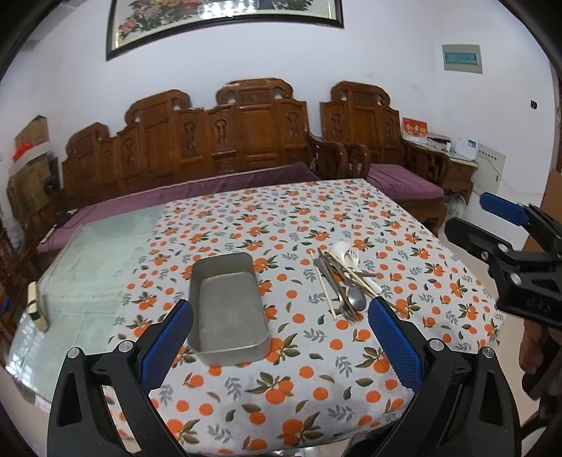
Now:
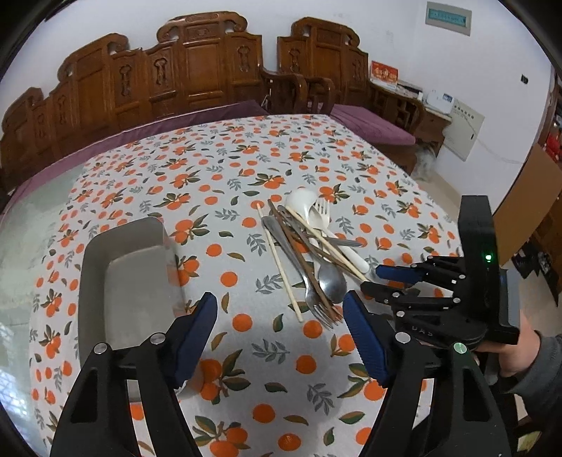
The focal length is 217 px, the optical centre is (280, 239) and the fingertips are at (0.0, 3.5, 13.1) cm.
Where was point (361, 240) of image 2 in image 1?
[379, 275]
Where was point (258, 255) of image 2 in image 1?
[310, 281]
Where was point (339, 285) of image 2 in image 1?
[361, 301]
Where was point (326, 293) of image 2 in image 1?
[352, 305]
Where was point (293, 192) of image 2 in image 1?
[335, 243]
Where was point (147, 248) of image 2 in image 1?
[236, 273]
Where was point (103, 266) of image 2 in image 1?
[199, 281]
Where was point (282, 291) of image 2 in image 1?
[324, 302]
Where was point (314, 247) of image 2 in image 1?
[347, 278]
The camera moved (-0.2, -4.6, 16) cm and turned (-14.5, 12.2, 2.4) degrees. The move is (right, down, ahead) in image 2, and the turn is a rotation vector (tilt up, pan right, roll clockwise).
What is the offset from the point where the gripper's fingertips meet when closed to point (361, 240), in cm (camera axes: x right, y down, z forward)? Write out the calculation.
Same point in image 1: (379, 275)
Lens distortion: too large to triangulate
Depth ≈ 30.6 cm
Right of the camera ≈ 11.9 cm
Down from the camera ≈ 0.3 cm
Offset = (right, down, depth) - fingertips = (11.9, 0.3, 30.6) - (0.0, 3.5, 13.1) = (11.9, -3.2, 17.5) cm
Between the fingers? no
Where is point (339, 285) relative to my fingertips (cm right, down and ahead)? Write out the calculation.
Same point in image 1: (361, 301)
Lens distortion: too large to triangulate
Depth ≈ 24.7 cm
Right of the camera ≈ 7.0 cm
Down from the camera ≈ 5.5 cm
Offset = (right, down, depth) - fingertips = (7.0, 5.5, 24.7) - (0.0, 3.5, 13.1) = (7.0, 2.0, 11.6) cm
Between the fingers? no
